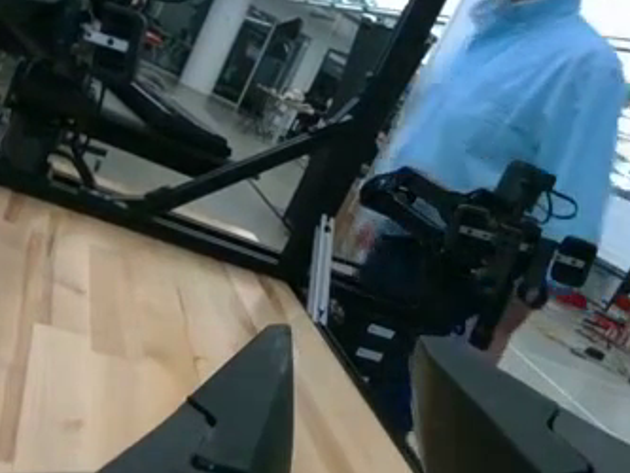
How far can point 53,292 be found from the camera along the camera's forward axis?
0.405 m

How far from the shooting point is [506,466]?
0.069 metres

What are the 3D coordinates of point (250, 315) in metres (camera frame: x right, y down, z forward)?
(-0.056, 0.068, 0.527)

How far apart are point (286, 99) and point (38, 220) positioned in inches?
129.77

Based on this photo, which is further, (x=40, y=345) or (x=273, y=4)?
(x=273, y=4)

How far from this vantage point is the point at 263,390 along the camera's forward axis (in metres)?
0.077

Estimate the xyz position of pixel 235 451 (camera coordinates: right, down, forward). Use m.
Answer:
(-0.008, 0.022, 0.062)

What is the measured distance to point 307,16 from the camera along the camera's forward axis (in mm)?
3679

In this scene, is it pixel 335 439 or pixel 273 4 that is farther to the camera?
pixel 273 4

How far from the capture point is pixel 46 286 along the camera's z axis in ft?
1.332

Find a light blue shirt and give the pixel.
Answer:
(526, 91)

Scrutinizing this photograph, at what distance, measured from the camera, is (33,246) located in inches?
17.38

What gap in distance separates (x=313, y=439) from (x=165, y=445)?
0.368 metres

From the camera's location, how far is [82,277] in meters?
0.439

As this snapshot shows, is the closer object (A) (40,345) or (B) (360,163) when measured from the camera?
(A) (40,345)

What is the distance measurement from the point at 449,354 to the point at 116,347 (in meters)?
0.334

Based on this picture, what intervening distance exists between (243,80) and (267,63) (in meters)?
0.179

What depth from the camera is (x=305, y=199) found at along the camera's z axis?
748mm
